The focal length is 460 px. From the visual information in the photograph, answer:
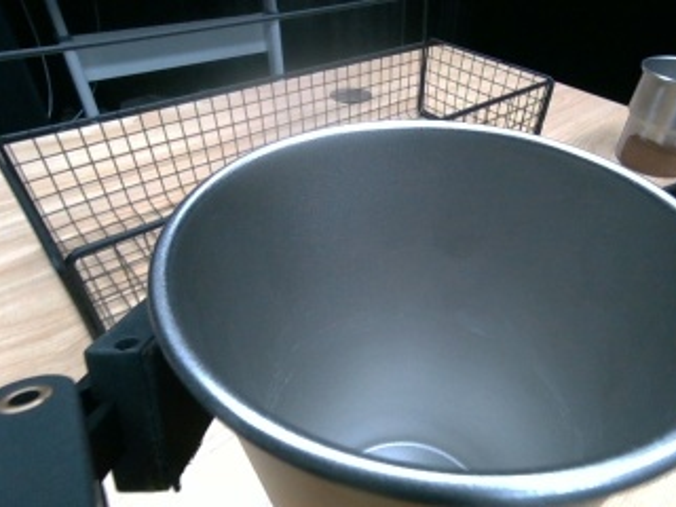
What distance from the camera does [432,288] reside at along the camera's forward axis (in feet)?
0.37

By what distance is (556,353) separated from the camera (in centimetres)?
9.3

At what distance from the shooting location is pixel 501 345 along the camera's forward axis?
10.9 centimetres

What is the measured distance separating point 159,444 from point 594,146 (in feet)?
1.59

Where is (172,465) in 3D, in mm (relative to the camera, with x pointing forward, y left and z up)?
(74, 26, -33)

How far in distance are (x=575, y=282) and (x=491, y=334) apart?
3.0 cm

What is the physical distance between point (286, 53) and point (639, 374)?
245.6cm

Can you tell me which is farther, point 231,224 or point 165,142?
point 165,142

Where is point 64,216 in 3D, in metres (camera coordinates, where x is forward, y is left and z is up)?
(0.353, 0.201, 0.027)

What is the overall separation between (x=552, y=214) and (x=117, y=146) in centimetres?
43.6

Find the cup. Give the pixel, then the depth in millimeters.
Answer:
[438,307], 116 millimeters

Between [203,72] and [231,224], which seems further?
[203,72]

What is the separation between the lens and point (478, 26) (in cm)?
143.6

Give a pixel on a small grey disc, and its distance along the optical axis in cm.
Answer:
[351, 96], 53.3 cm

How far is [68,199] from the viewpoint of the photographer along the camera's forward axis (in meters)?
0.37

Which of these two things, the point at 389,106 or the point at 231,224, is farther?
the point at 389,106

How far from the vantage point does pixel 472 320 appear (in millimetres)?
113

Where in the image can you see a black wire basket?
(66, 180)

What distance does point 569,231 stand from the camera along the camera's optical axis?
84mm

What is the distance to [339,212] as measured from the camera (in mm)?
97
